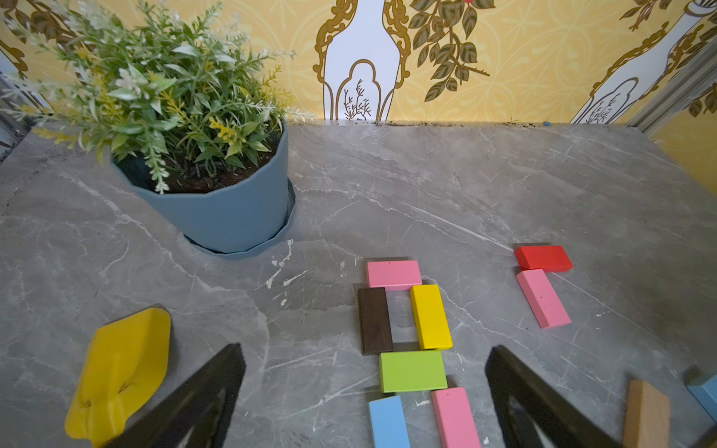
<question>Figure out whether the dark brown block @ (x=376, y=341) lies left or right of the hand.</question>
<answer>right</answer>
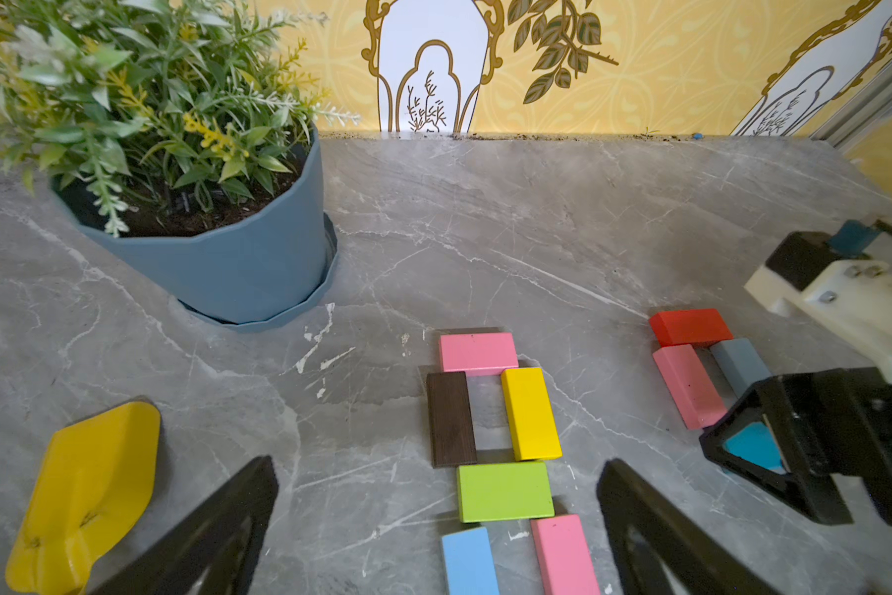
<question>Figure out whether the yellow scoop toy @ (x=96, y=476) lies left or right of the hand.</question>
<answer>left</answer>
